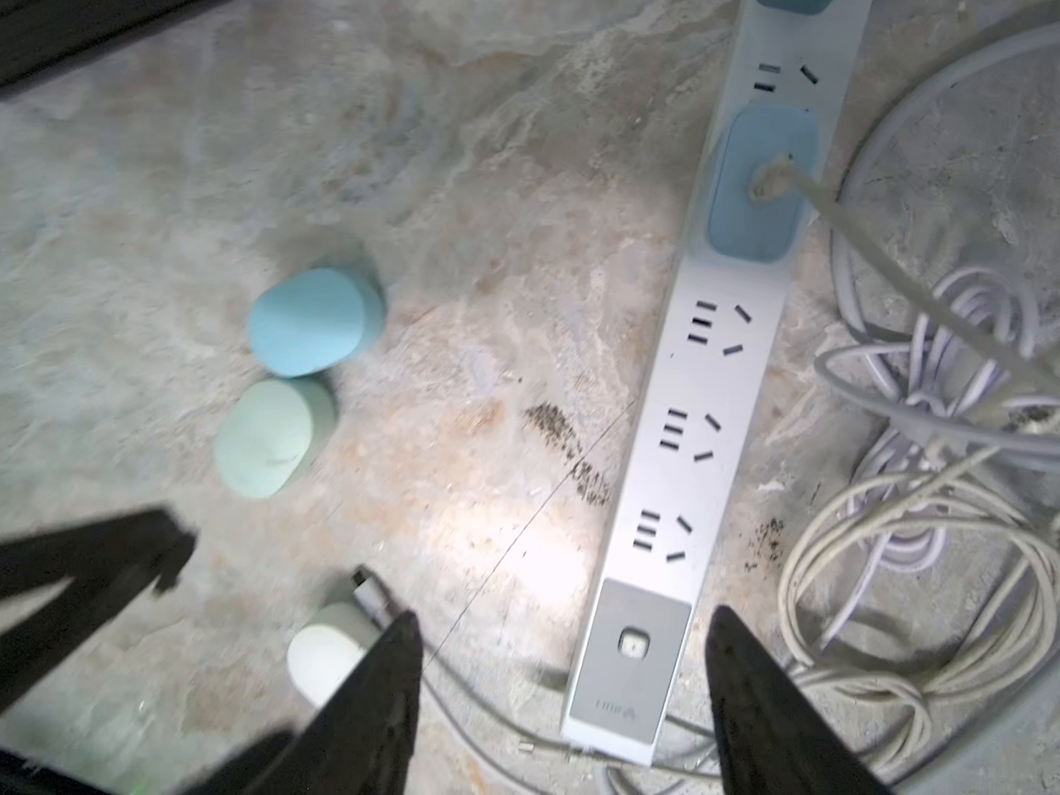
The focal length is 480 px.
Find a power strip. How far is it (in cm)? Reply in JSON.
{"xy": [793, 56], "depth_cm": 17.7}
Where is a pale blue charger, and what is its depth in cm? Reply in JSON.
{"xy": [318, 317], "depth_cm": 21.6}
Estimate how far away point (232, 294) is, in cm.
24.7
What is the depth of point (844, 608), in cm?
22.7
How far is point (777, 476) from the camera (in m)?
0.225
